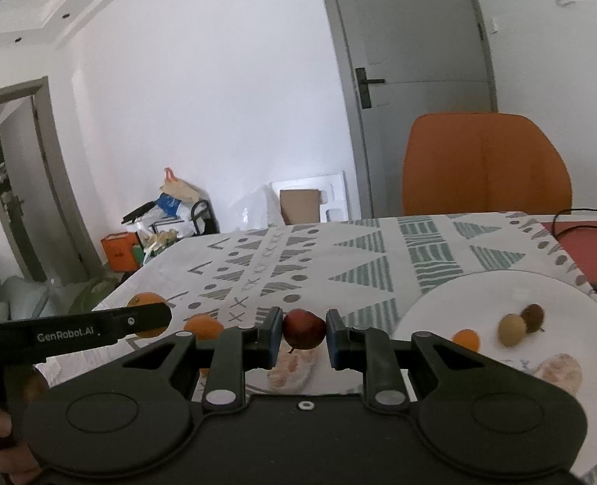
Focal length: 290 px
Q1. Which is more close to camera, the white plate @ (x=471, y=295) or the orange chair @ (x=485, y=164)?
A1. The white plate

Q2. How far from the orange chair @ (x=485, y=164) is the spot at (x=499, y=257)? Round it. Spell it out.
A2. Forty-three centimetres

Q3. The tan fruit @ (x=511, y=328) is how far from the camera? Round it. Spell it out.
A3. Eighteen centimetres

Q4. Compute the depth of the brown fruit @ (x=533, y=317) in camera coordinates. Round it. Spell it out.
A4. Eighteen centimetres

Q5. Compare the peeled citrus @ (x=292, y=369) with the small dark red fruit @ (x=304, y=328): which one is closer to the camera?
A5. The small dark red fruit

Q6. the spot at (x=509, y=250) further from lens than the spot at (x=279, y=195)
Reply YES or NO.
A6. NO

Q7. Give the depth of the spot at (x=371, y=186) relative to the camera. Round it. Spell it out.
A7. One hundred sixty-one centimetres

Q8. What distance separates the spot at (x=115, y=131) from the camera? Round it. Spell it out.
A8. One hundred eighty-three centimetres

